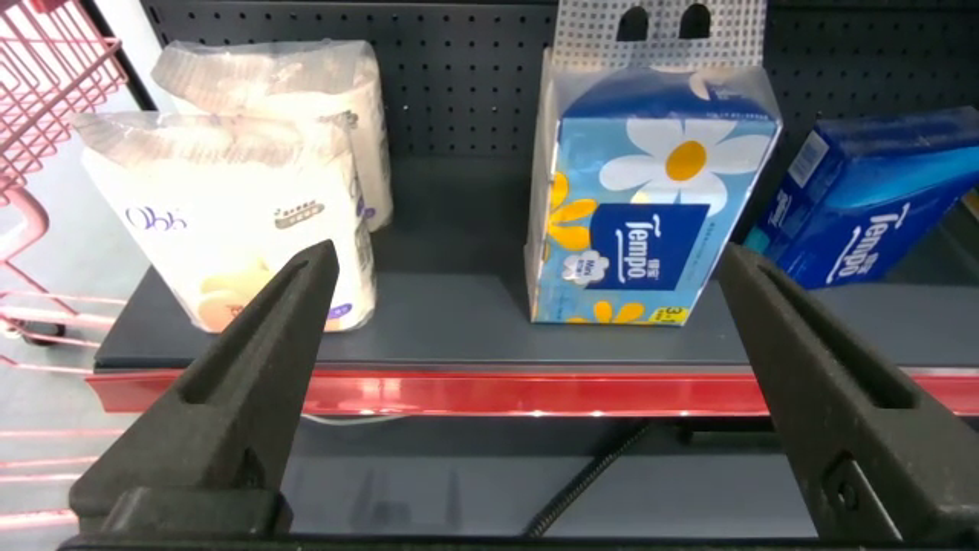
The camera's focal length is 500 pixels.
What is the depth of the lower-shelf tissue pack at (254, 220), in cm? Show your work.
Real span ≈ 15.5 cm
Endpoints: (122, 222), (362, 219)
Span in pixels = √((362 - 122)² + (222 - 219)²) = 240 px
Depth = focal length × real span / span in pixels = 500 × 15.5 / 240 = 32.3 cm
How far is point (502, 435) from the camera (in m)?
0.740
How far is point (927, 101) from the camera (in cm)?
53.2
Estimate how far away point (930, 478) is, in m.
0.065
